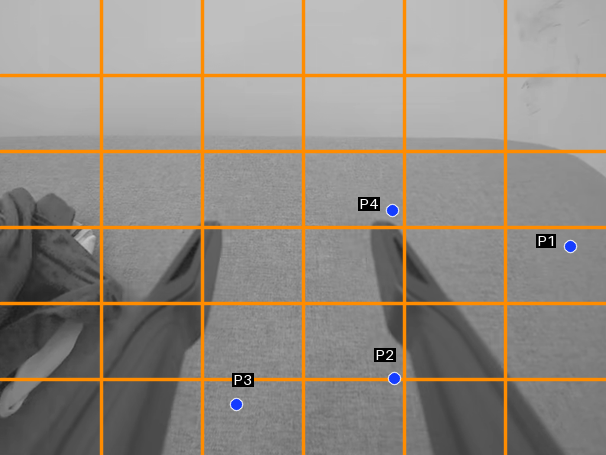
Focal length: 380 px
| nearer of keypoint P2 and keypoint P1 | keypoint P2 |
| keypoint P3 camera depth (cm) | 20 |
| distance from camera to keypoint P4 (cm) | 33 |
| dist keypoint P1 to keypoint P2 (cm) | 20 |
